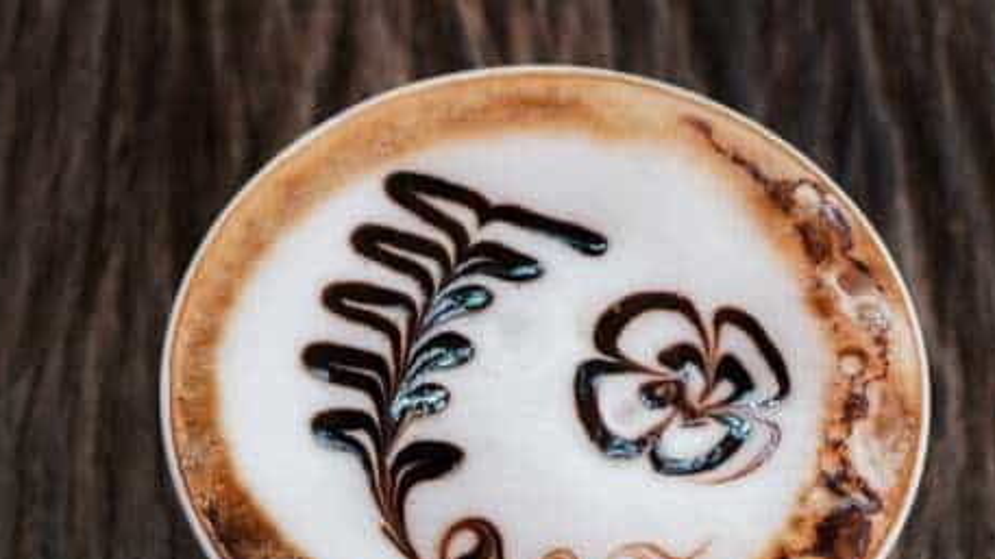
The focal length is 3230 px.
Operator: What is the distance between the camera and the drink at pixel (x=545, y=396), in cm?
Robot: ~41.4 cm
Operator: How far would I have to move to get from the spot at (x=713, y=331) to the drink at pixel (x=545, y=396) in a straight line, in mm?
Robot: ~24 mm
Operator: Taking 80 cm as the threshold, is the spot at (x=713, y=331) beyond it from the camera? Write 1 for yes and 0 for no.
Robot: 0
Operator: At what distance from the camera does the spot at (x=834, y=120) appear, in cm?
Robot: ~49.9 cm
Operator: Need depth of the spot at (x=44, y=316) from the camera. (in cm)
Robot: ~49.4 cm
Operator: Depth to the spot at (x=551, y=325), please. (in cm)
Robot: ~42.1 cm
